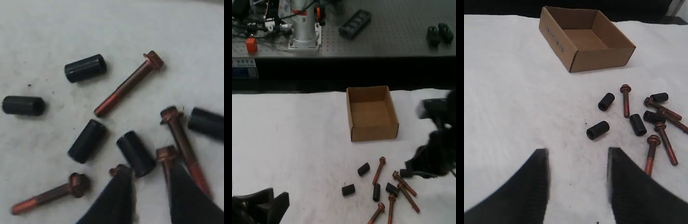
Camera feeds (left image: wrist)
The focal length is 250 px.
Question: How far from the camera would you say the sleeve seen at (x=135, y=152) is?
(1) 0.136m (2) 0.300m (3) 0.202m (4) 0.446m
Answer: (3) 0.202m

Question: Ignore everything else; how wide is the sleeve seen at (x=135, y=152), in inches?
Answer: 0.7in

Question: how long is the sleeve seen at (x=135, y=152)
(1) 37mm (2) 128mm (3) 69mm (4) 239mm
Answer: (1) 37mm

